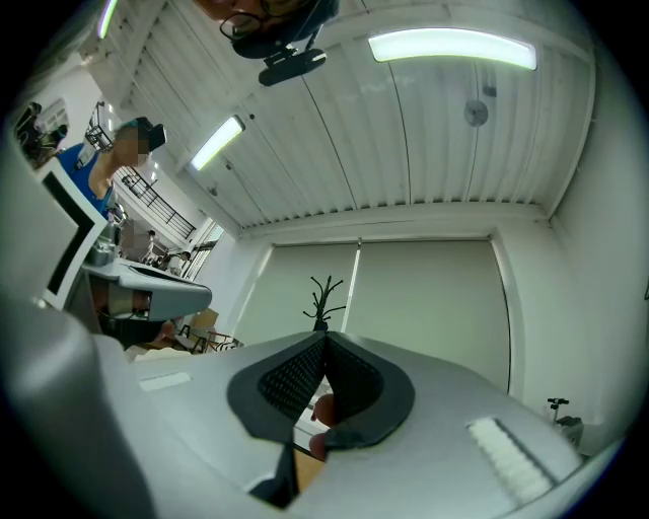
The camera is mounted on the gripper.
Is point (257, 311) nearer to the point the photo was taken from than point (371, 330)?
No
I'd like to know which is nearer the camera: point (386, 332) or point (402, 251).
point (386, 332)
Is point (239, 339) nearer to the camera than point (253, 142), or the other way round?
point (253, 142)
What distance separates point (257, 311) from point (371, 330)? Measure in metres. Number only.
1.70
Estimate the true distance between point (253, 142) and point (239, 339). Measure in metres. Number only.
2.74
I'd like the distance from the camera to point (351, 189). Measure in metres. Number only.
1.80
